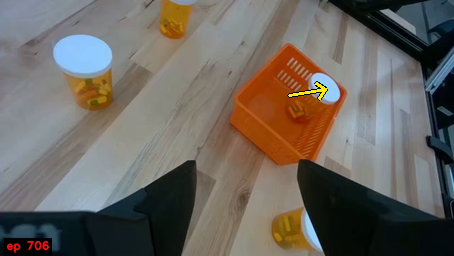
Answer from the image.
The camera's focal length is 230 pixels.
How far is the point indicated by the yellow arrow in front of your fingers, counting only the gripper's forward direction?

Approx. 19.9 cm.

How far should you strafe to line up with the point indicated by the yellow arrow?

Looks like 11.4 cm to the right.

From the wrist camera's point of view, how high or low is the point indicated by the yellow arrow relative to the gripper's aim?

0.3 cm up in the tool frame.

